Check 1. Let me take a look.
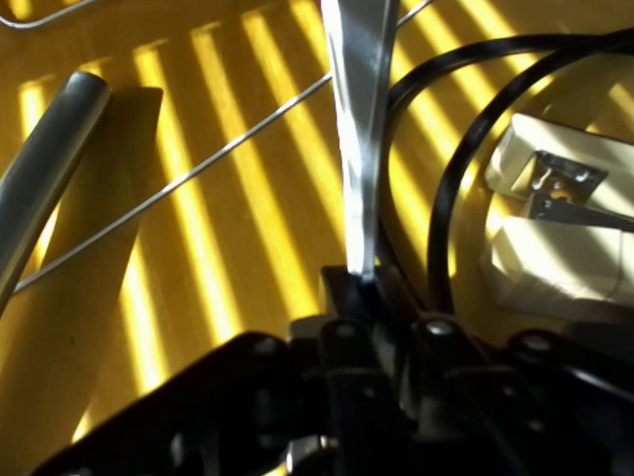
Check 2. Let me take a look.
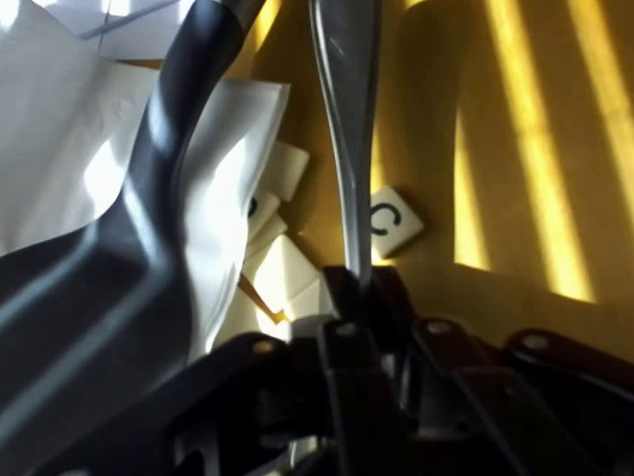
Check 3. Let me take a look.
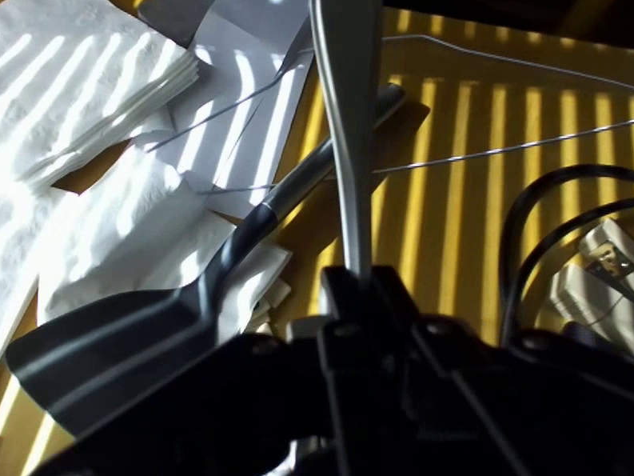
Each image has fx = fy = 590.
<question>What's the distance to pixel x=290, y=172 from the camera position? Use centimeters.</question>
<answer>44.0</answer>
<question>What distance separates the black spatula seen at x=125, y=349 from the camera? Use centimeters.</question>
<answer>33.5</answer>
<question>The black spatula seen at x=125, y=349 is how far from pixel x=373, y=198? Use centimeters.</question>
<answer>20.9</answer>
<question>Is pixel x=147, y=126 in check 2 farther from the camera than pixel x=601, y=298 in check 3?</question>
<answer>No</answer>
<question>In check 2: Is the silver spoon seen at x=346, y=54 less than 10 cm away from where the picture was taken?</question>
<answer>No</answer>
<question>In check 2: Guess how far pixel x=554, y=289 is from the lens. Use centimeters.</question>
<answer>18.9</answer>
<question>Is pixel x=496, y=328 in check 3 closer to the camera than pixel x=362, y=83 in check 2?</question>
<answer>No</answer>
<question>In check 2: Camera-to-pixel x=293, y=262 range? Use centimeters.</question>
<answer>18.6</answer>
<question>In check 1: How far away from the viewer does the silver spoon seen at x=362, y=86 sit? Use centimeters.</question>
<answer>14.6</answer>
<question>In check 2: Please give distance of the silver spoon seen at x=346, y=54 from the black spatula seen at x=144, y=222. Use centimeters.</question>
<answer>7.9</answer>
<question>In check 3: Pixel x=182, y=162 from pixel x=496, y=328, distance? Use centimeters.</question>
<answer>24.9</answer>
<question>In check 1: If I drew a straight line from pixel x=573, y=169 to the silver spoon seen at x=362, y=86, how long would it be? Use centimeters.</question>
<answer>10.6</answer>
